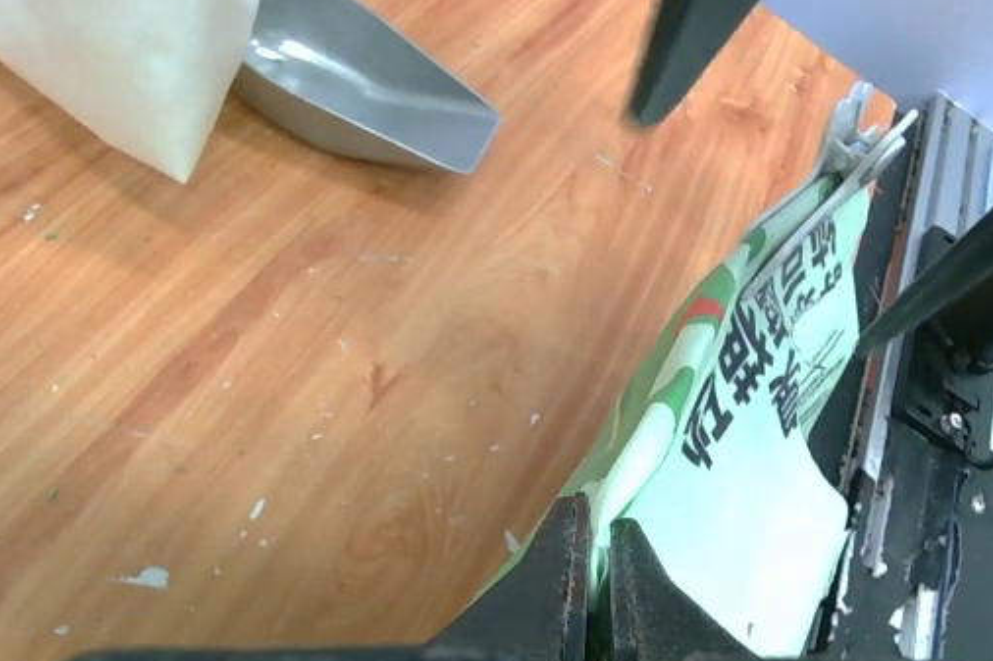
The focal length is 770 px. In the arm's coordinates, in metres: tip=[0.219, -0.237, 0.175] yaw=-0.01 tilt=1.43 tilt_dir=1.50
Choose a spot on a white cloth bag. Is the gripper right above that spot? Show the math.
White cloth bag: at (132, 40)
Going straight down, the gripper lands at: (600, 525)
Gap right in the image: about -0.140 m
Gap up in the image: about 0.166 m
Image right, in the arm's axes = (cos(yaw), sin(yaw)) = (cos(-0.01), sin(-0.01)) = (1.000, -0.010)
Image up, in the arm's axes = (-sin(yaw), cos(yaw)) = (0.010, 1.000)
Move = gap right * image right + gap up * image up = -0.140 * (1.000, -0.010) + 0.166 * (0.010, 1.000) = (-0.138, 0.167) m
Target = tip + move = (0.219, -0.237) + (-0.138, 0.167) = (0.081, -0.070) m
Length of the move = sqrt((-0.138)^2 + 0.167^2) = 0.217 m
Lined up (within 0.02 m)? 0.217 >= 0.02, so no
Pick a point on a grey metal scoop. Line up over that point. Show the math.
Grey metal scoop: at (328, 71)
Going straight down, the gripper lands at: (600, 525)
Gap right in the image: about -0.099 m
Gap up in the image: about 0.296 m
Image right, in the arm's axes = (cos(yaw), sin(yaw)) = (cos(-0.01), sin(-0.01)) = (1.000, -0.010)
Image up, in the arm's axes = (-sin(yaw), cos(yaw)) = (0.010, 1.000)
Move = gap right * image right + gap up * image up = -0.099 * (1.000, -0.010) + 0.296 * (0.010, 1.000) = (-0.096, 0.297) m
Target = tip + move = (0.219, -0.237) + (-0.096, 0.297) = (0.123, 0.060) m
Length of the move = sqrt((-0.096)^2 + 0.297^2) = 0.312 m
Lined up already (within 0.02 m)? 0.312 >= 0.02, so no
